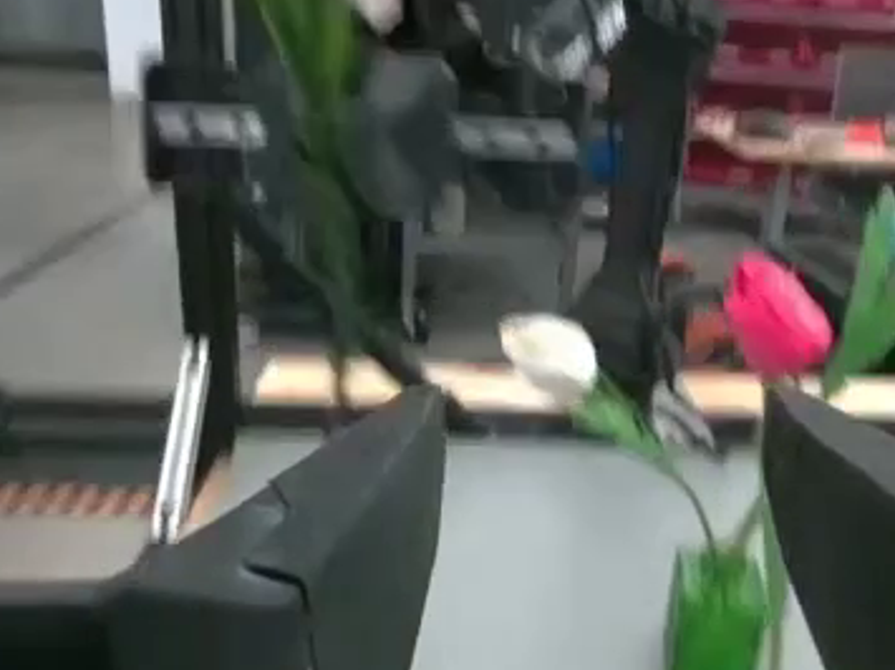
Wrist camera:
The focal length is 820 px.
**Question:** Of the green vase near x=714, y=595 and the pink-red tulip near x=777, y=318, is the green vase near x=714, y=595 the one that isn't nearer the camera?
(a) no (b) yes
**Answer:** (b)

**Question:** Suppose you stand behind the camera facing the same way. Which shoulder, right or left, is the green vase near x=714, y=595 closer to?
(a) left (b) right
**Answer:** (b)

